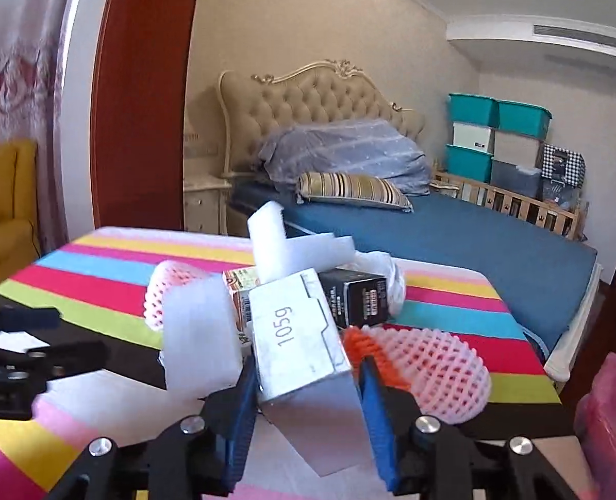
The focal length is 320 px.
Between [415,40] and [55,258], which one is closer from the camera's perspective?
[55,258]

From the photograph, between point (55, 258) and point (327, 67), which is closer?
point (55, 258)

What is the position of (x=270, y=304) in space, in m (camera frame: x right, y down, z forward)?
(-0.017, 0.025, 0.146)

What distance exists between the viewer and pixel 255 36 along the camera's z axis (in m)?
1.880

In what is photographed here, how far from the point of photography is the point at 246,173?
2.051 m

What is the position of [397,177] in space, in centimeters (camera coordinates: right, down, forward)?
(60.4, -50.7, 208.5)

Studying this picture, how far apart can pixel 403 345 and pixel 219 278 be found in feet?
0.477

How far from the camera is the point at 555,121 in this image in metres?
2.756

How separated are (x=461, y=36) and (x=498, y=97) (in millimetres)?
1017

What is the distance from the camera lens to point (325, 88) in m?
2.233

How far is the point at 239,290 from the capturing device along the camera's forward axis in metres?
0.288

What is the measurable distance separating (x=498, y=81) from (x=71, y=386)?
4789mm

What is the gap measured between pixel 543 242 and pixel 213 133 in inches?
82.50

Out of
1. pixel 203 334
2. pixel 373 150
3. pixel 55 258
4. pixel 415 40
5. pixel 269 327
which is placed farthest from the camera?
pixel 415 40

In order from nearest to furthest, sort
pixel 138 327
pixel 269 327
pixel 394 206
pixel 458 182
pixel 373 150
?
pixel 269 327, pixel 138 327, pixel 394 206, pixel 373 150, pixel 458 182

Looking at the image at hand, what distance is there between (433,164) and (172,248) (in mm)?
3431

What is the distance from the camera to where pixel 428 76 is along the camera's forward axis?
9.660 ft

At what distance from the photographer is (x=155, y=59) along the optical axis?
0.678 m

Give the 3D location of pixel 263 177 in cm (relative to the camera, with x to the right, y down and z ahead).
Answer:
(-27.6, -45.3, 192.5)

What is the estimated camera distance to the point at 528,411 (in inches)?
8.27

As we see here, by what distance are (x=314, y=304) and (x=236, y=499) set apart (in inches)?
5.25

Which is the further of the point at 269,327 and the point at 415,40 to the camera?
the point at 415,40

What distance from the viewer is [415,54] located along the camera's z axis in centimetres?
274.8
